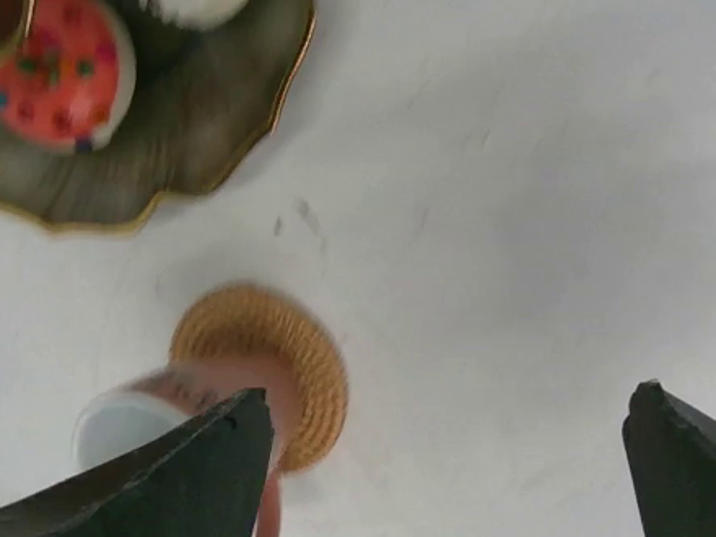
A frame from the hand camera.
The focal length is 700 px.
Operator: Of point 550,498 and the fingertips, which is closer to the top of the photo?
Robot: the fingertips
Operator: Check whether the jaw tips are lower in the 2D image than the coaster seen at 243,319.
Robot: yes
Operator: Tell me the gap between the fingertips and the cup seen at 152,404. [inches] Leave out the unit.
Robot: 6.1
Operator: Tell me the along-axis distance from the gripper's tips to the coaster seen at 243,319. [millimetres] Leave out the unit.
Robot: 138
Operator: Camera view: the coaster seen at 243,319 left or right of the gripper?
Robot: left
